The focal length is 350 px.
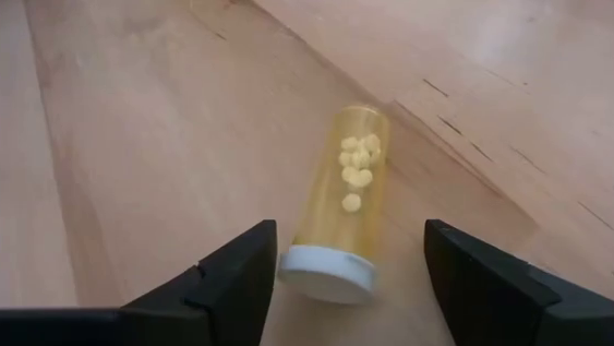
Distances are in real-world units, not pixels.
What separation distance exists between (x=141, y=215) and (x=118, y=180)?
27 mm

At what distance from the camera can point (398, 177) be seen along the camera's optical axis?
12.7 cm

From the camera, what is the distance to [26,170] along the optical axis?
0.182 meters

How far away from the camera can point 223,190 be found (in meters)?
0.143

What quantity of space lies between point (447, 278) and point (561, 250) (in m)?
0.040

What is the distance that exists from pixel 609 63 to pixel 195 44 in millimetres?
203

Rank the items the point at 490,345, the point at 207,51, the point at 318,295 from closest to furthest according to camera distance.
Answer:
the point at 490,345
the point at 318,295
the point at 207,51

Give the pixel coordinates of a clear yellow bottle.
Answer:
[340,209]

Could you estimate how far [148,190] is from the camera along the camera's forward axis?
15.3cm

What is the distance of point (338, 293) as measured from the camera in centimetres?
9.2

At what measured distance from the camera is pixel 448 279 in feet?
0.288

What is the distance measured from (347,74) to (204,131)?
0.235ft

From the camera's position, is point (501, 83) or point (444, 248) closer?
point (444, 248)

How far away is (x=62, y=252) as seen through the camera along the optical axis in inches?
5.73

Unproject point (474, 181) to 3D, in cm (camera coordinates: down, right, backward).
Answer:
(0.3, 5.8, -11.8)

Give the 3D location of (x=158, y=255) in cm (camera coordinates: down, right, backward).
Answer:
(3.1, -5.5, -13.3)

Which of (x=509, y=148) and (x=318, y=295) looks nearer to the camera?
(x=318, y=295)

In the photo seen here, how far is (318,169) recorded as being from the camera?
131 millimetres
